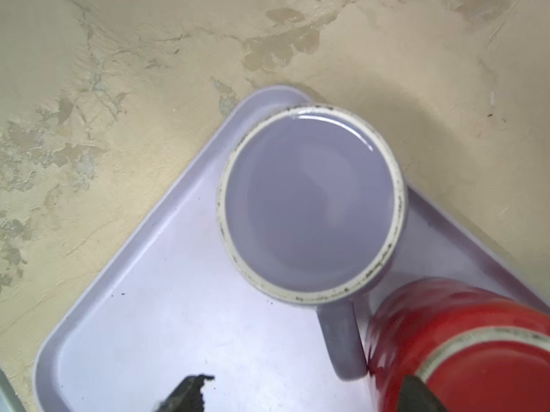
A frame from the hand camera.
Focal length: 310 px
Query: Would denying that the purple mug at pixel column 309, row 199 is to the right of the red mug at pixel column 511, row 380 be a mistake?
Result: no
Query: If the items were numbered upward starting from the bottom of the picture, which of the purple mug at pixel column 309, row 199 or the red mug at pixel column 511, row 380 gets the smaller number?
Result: the red mug
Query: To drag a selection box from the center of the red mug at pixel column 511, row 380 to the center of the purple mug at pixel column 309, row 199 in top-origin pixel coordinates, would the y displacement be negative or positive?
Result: negative
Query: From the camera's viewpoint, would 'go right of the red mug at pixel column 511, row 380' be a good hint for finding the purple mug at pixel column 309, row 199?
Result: no
